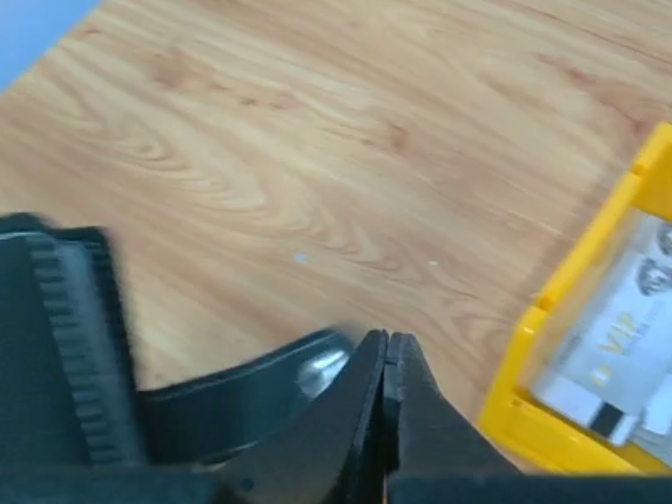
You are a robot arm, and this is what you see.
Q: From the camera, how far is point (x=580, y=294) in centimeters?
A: Roughly 35.9 centimeters from the viewpoint.
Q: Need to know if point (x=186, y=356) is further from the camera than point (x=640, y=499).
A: Yes
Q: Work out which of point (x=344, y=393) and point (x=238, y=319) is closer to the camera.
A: Point (x=344, y=393) sits closer.
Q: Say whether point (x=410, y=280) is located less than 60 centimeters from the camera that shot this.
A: Yes
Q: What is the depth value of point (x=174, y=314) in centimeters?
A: 45.3 centimeters or so.
